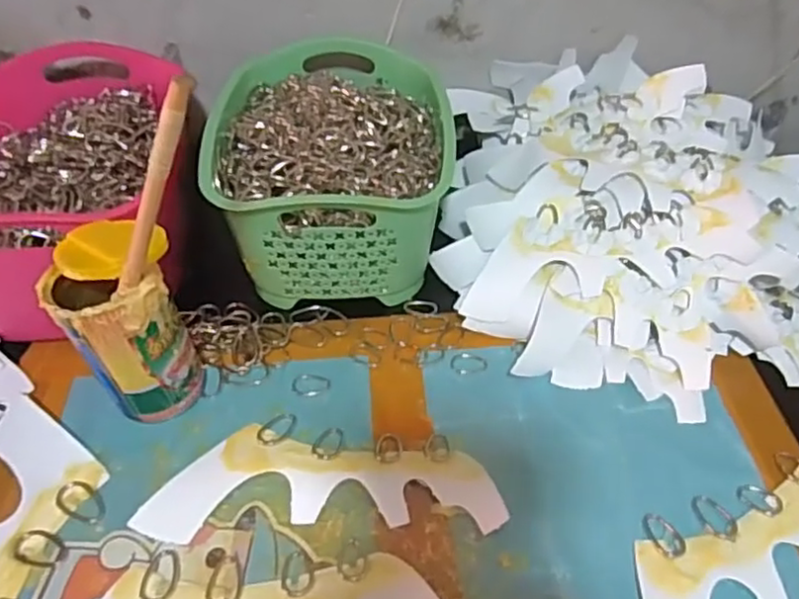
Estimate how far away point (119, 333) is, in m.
0.419
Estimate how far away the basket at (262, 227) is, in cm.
60.6
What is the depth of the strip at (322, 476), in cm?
44.4
